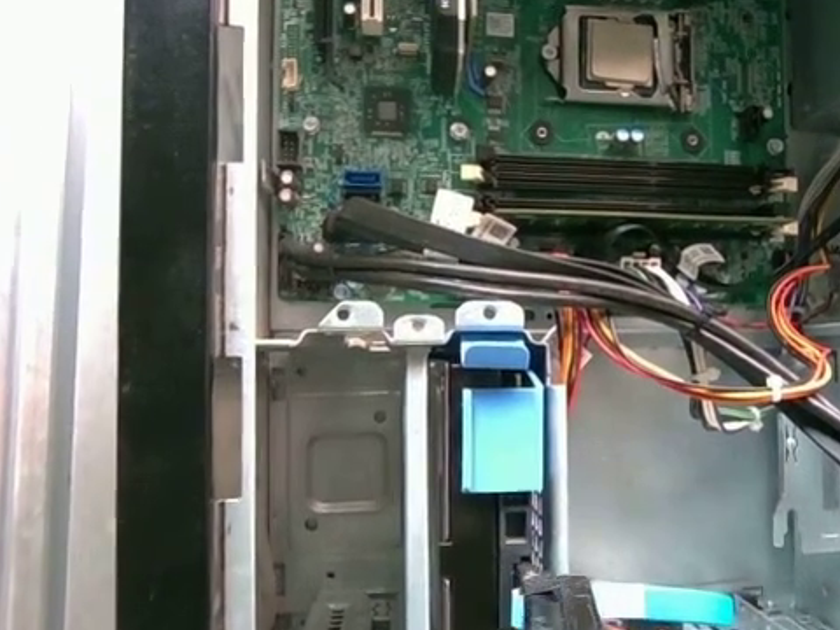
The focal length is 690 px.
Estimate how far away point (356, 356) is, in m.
0.318
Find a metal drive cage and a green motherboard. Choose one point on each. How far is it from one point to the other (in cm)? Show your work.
Metal drive cage: at (335, 461), depth ≈ 31.6 cm
Green motherboard: at (536, 7), depth ≈ 32.5 cm
Difference in the image plane ≈ 23.1 cm
Depth difference = 32.5 - 31.6 = 0.9 cm
Total distance = √(difference in the image plane² + depth difference²) = √(23.1² + 0.9²) = 23.1 cm
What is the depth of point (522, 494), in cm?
17.9
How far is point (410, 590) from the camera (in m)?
0.174
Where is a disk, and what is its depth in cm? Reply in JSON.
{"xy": [478, 557], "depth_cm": 17.6}
